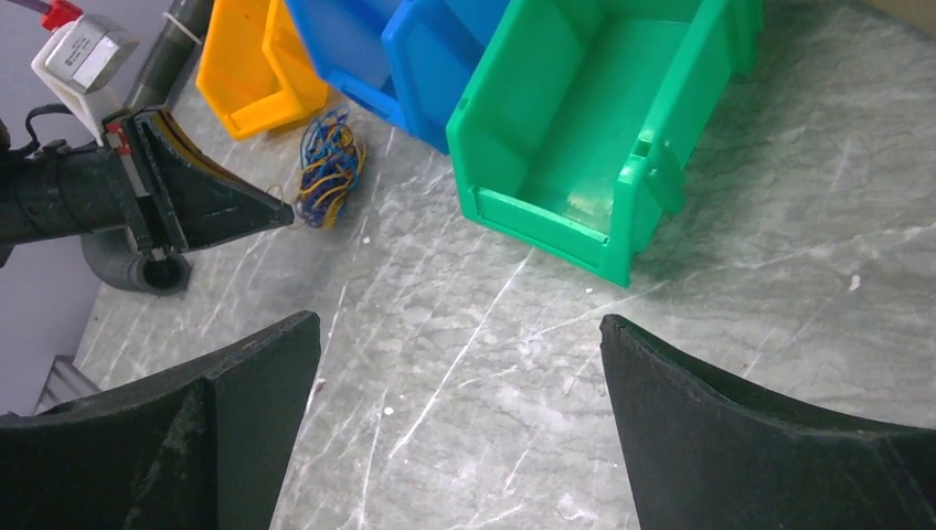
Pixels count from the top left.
**Are my finger tips less than 40 cm off from the blue bin seen at column 394, row 49? Write 1 for yes and 0 for no.**
1

